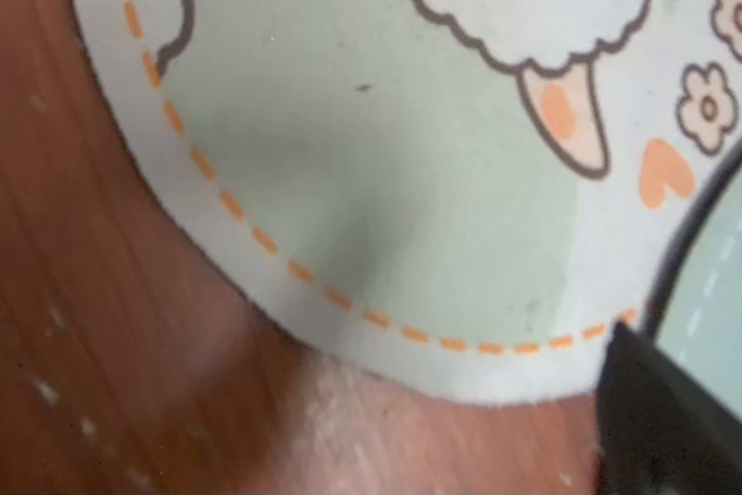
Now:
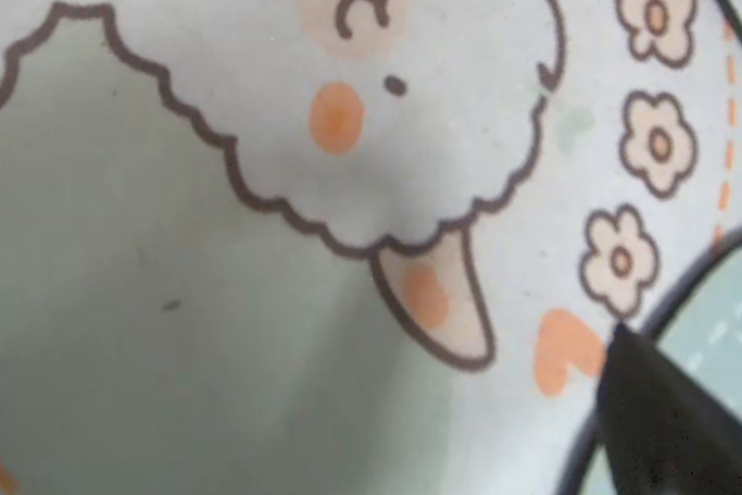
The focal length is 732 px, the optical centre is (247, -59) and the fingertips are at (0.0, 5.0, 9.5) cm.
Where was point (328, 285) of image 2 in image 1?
[484, 91]
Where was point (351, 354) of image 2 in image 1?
[500, 150]
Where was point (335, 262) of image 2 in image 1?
[489, 73]
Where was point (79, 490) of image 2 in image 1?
[291, 224]
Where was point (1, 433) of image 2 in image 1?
[231, 169]
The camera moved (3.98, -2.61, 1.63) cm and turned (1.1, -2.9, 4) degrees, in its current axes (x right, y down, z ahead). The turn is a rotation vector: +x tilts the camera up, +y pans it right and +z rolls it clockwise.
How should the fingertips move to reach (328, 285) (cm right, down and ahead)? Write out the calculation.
Same point in image 1: (484, 91)
Lens distortion: small
With the camera's turn undone = (484, 91) rotated by (-1.1, 2.9, -4) degrees = (537, 90)
Parallax in x = 537 - 328 = 209 px
Pixels from centre = 537 - 247 = 290 px
Depth = (focal length × move right - pixels from centre × move ahead) / parallax = (732 × 3.98 - 290 × 1.63) / 209 = (2913.36 - 472.7) / 209 = 2440.66 / 209 = 11.7 cm
Right of the camera ≈ 1.3 cm
Down from the camera ≈ 5.1 cm
Offset = (right, down, depth) - fingertips = (1.3, 5.1, 11.7) - (0.0, 5.0, 9.5) = (1.3, 0.1, 2.2) cm
Would the fingertips close on that exact spot? no
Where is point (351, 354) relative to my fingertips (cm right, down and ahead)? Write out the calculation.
Same point in image 1: (500, 150)
Lens distortion: small
With the camera's turn undone = (500, 150) rotated by (-1.1, 2.9, -4) degrees = (559, 150)
Parallax in x = 559 - 351 = 208 px
Pixels from centre = 559 - 247 = 312 px
Depth = (focal length × move right - pixels from centre × move ahead) / parallax = (732 × 3.98 - 312 × 1.63) / 208 = (2913.36 - 508.56) / 208 = 2404.8 / 208 = 11.6 cm
Right of the camera ≈ 1.6 cm
Down from the camera ≈ 6.2 cm
Offset = (right, down, depth) - fingertips = (1.6, 6.2, 11.6) - (0.0, 5.0, 9.5) = (1.6, 1.2, 2.1) cm
Would the fingertips close on that exact spot? maybe
